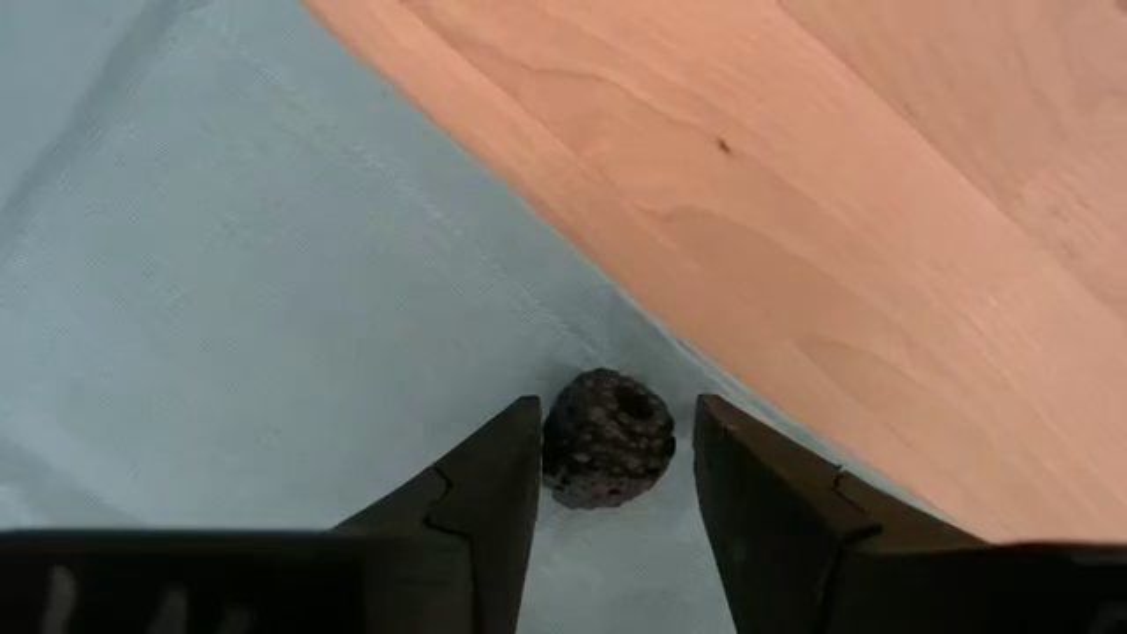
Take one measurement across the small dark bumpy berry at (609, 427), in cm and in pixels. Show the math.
Physical size ≈ 2.4 cm
Endpoints: (609, 370), (609, 506)
Size in the image = 506 - 370 = 136 px
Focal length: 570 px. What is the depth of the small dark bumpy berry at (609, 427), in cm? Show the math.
Depth = focal length · physical size / size in the image = 570 · 2.4 / 136 = 10.1 cm
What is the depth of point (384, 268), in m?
0.110
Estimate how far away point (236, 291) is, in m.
0.110
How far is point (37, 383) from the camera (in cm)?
11.1
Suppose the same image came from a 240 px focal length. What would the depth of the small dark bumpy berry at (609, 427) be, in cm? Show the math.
Depth = focal length · physical size / size in the image = 240 · 2.4 / 136 = 4.2 cm
